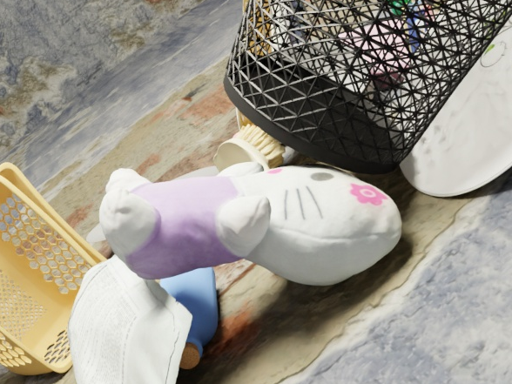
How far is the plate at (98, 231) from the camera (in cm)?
93.5
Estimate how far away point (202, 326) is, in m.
0.617
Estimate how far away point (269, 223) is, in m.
0.540
